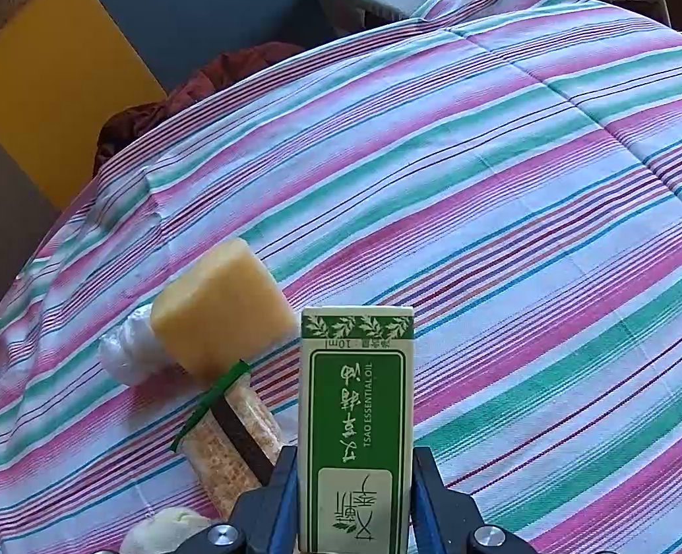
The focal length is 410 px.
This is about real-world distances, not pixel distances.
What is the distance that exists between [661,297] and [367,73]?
302 mm

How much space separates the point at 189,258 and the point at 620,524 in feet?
1.005

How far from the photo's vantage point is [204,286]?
18.1 cm

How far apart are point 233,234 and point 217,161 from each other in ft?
0.334

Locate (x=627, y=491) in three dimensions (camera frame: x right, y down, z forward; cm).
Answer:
(11.8, 8.1, 11.7)

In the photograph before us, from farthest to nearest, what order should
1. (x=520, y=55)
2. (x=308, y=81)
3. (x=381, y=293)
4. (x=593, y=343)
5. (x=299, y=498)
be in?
(x=308, y=81)
(x=520, y=55)
(x=381, y=293)
(x=593, y=343)
(x=299, y=498)

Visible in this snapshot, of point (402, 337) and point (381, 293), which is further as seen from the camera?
point (381, 293)

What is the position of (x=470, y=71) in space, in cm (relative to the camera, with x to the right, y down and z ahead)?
(10.6, -17.9, 30.2)

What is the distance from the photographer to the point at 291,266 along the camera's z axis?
0.247 m

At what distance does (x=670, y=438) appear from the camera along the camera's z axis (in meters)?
0.121

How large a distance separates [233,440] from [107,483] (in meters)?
0.127

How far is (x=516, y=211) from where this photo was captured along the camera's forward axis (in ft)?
0.694

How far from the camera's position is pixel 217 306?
0.603ft

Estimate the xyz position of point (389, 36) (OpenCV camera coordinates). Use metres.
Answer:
(0.049, -0.264, 0.382)

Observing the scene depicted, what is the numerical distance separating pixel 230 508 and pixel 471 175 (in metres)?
0.225

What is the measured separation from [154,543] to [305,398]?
0.382 feet

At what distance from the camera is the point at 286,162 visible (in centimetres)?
30.2

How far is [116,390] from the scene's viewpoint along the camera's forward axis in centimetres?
24.6

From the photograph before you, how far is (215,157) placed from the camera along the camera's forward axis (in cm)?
34.5

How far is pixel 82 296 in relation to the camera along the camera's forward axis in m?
0.322

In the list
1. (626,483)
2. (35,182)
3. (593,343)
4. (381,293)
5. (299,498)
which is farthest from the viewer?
(35,182)

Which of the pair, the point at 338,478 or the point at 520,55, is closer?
the point at 338,478
